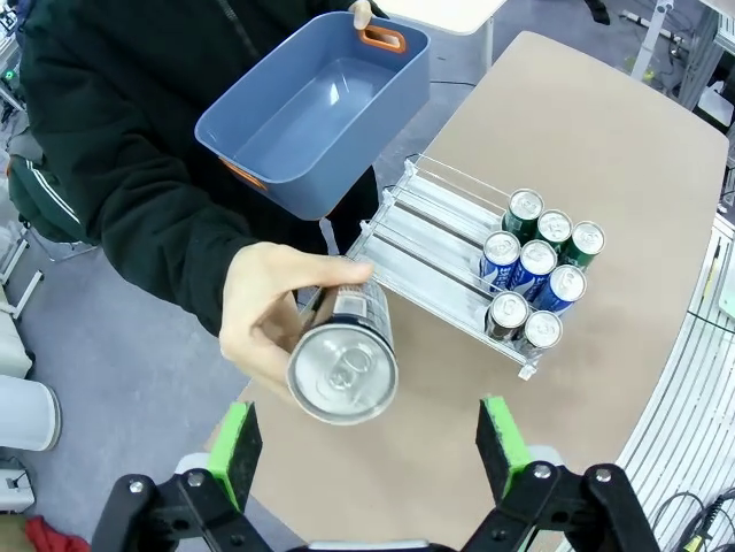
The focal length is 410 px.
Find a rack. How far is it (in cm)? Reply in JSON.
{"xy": [430, 229], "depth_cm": 72.9}
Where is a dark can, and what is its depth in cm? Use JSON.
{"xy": [509, 309], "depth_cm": 54.0}
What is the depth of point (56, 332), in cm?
189.4
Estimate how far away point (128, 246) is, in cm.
38.9
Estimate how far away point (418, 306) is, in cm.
69.1
